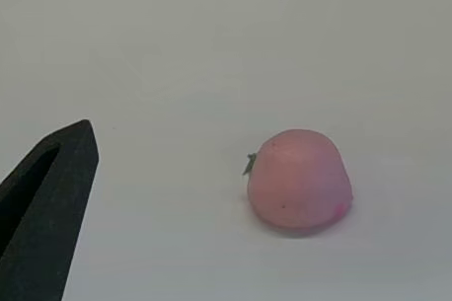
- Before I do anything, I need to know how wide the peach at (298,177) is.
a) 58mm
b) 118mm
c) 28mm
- a
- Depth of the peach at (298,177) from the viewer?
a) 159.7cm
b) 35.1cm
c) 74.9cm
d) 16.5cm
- b
